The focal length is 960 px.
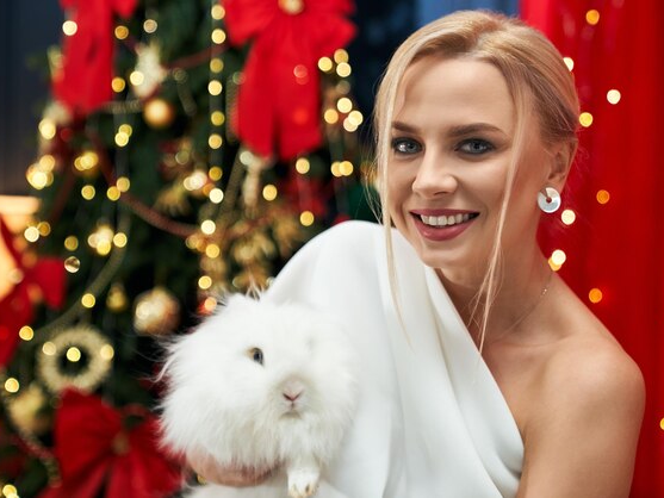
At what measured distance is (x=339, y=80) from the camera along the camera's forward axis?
105 inches

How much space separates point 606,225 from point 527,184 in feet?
1.80

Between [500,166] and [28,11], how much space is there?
10.4 ft

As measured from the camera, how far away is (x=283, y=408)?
114 cm

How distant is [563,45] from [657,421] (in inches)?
28.8

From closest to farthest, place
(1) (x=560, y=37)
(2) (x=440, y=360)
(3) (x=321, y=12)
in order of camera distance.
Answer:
(2) (x=440, y=360) → (1) (x=560, y=37) → (3) (x=321, y=12)

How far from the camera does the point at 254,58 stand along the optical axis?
8.13ft

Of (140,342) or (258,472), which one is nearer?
(258,472)

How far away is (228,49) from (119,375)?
951mm

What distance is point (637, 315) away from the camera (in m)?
1.82

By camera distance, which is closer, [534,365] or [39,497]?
[534,365]

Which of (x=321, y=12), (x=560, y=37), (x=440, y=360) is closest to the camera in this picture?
(x=440, y=360)

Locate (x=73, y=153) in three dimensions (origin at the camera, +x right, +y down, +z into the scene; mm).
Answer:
(-731, -271, 2710)

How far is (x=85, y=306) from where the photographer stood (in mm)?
2639

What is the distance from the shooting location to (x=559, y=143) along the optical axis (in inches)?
53.9

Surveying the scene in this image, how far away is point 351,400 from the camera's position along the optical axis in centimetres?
121

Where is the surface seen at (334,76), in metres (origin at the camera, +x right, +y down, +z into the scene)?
(0.01, -0.48, 2.66)

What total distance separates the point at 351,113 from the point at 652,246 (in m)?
1.06

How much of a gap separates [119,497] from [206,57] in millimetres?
1205

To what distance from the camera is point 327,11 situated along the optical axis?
99.5 inches

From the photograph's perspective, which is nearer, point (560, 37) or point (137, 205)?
point (560, 37)

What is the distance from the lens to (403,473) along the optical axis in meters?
1.37

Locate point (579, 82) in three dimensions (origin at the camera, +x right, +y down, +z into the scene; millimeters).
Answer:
(468, -314, 1801)
